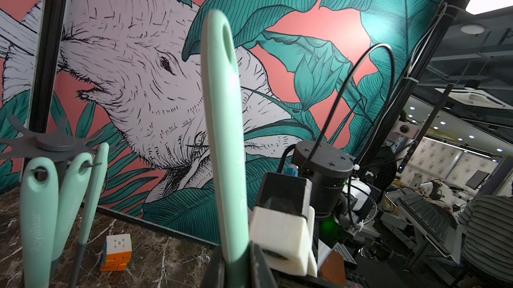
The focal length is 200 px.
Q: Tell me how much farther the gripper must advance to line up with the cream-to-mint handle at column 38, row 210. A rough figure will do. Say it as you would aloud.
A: five centimetres
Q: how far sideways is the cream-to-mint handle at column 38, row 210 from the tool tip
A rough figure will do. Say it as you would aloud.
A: left fifteen centimetres
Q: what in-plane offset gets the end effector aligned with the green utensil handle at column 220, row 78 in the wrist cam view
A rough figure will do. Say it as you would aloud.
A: left zero centimetres / up eight centimetres
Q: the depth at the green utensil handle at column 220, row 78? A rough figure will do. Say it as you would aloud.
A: six centimetres
